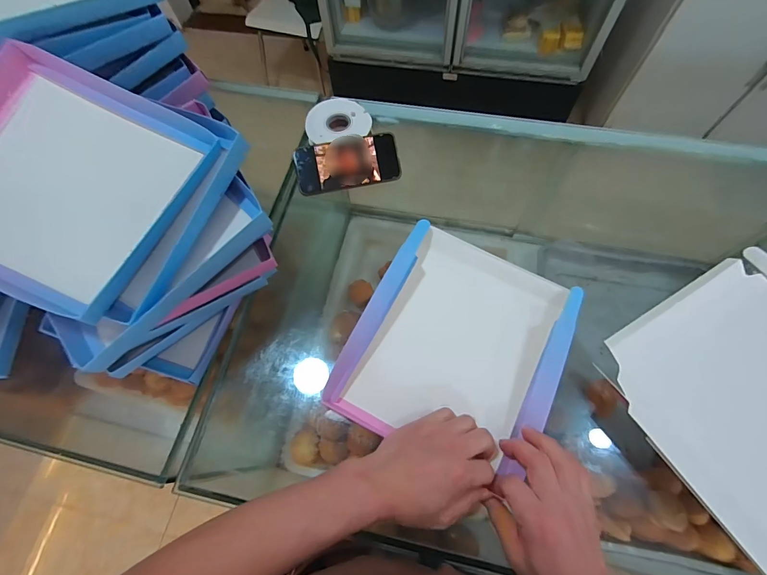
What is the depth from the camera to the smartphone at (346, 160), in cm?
57.2
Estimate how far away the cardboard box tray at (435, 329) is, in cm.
46.5
